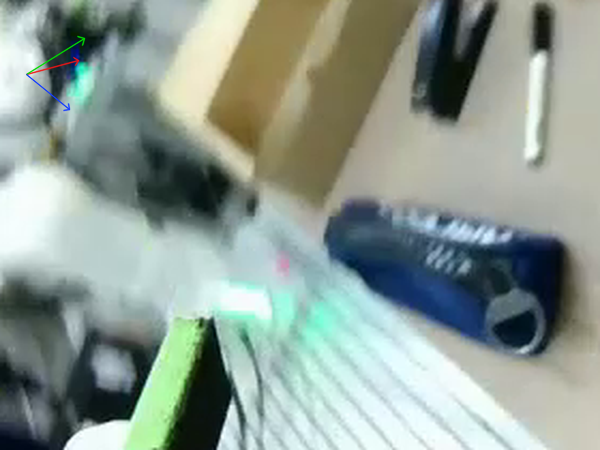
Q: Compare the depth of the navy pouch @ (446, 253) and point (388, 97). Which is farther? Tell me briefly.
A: It would be point (388, 97).
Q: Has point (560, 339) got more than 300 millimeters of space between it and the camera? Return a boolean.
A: true
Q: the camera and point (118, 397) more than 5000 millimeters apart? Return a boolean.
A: false
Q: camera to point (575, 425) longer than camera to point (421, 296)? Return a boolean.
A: false
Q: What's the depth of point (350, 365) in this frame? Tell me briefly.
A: It's about 902 millimeters away.
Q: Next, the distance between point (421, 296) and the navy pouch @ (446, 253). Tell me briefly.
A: That's roughly 94 millimeters.
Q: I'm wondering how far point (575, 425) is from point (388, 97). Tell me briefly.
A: Somewhere around 384 millimeters.
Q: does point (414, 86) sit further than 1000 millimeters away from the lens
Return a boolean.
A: false
